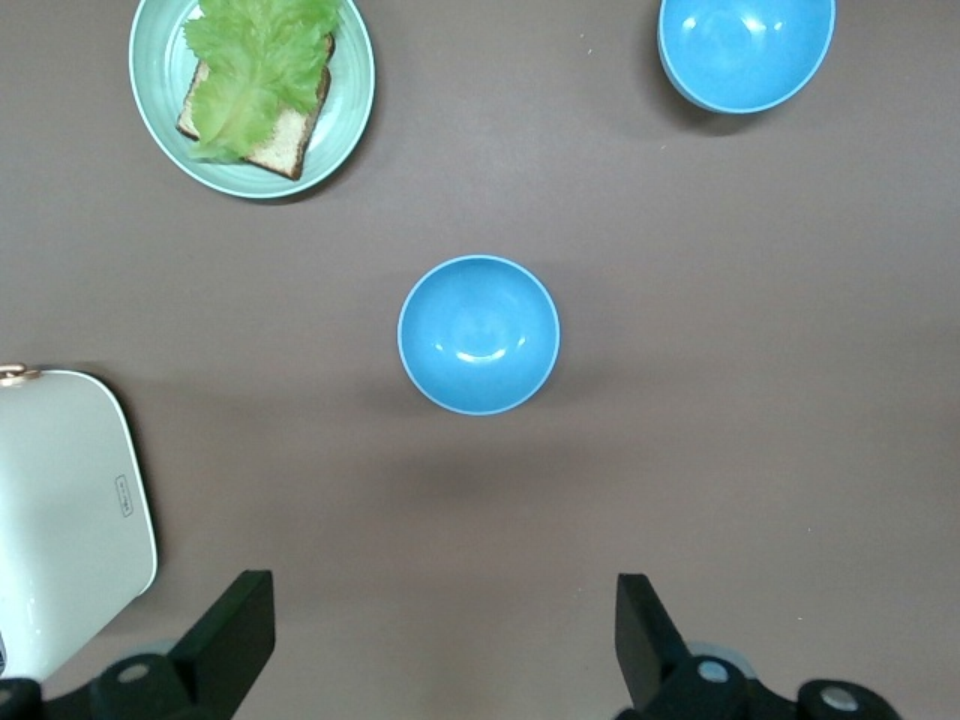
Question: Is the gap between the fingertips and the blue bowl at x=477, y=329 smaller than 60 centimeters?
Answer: yes

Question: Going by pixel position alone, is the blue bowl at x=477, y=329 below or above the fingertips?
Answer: above

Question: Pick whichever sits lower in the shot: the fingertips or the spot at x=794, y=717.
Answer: the spot at x=794, y=717

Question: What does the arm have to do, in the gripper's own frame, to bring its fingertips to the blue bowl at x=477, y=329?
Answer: 0.3 centimeters right / 6.4 centimeters up / 36.4 centimeters forward

